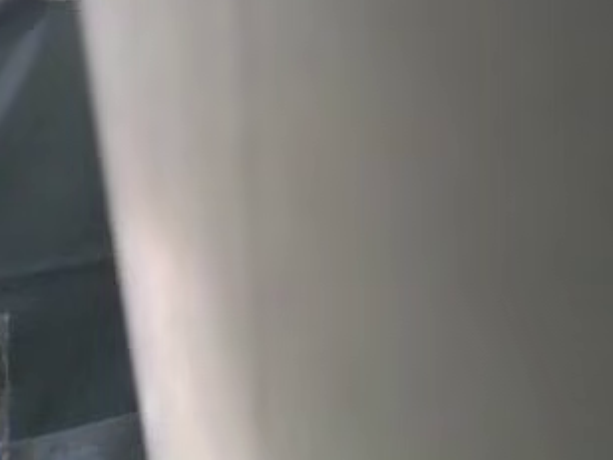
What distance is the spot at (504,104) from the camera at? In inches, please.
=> 2.1 inches.
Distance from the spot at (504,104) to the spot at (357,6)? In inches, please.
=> 0.4 inches.
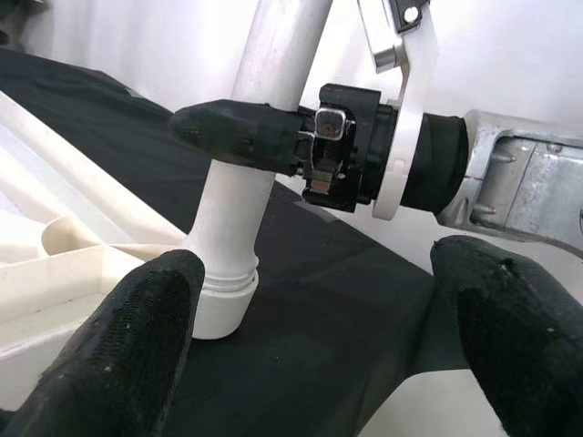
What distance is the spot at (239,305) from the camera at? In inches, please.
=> 9.4 inches.
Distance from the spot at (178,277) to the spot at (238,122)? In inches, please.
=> 3.9 inches.
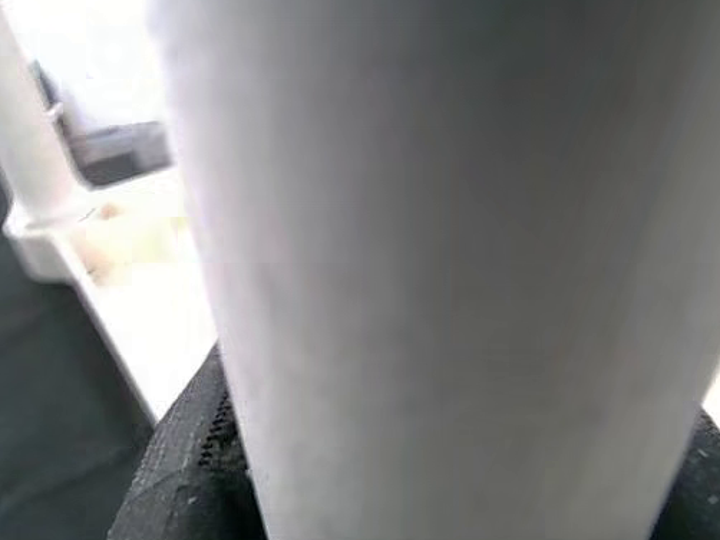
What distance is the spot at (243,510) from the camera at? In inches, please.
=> 2.5 inches.
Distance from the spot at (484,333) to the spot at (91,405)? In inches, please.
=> 11.2 inches.
